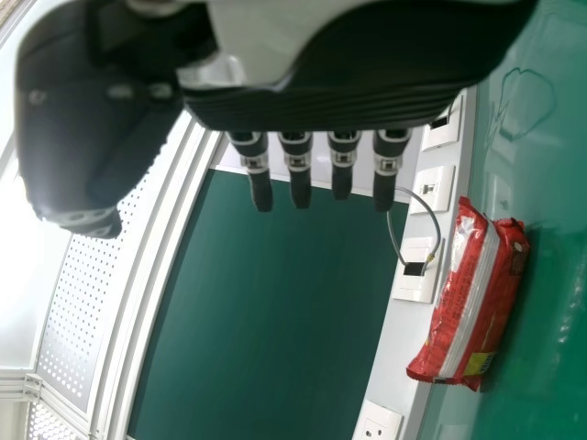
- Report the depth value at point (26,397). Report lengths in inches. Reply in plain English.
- Looks like 26.8 inches.
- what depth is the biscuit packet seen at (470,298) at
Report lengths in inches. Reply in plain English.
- About 8.8 inches from the camera.
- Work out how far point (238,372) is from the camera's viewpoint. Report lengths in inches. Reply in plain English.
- Depth: 24.9 inches.
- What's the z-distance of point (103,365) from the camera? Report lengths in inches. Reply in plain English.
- The depth is 26.5 inches.
